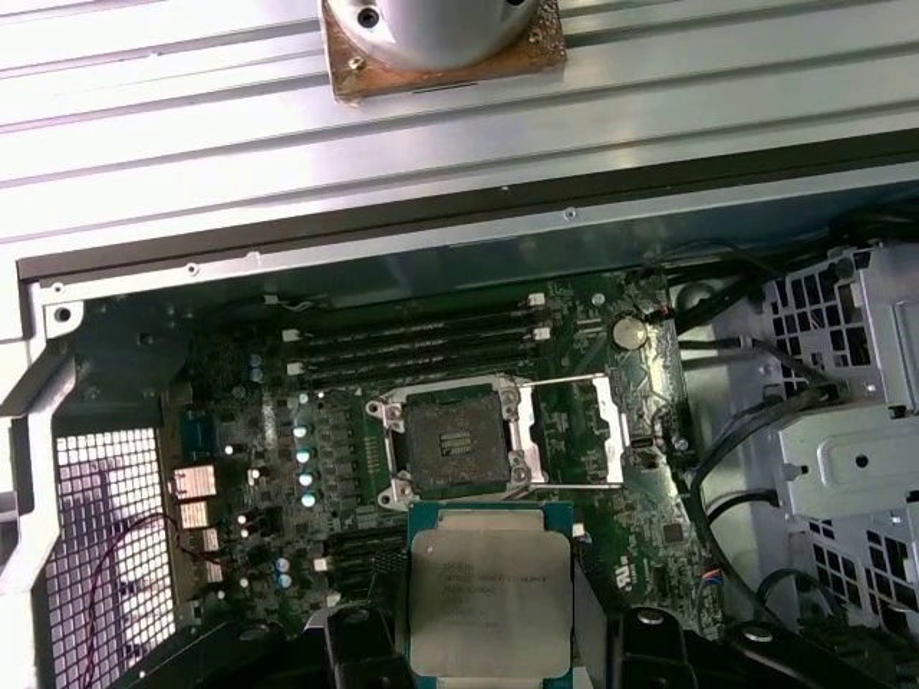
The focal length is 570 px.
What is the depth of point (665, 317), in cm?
34.5
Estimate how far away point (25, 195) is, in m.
0.37
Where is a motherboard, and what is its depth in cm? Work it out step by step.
Position in the image: (320, 416)
Opposite edges: (172, 486), (692, 448)
Apparent size = sqrt((692 - 172)^2 + (486 - 448)^2) = 521 px
True size: about 30.2 cm
Depth = focal length * true size / apparent size = 570 * 30.2 / 521 = 33.0 cm
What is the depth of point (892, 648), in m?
0.27
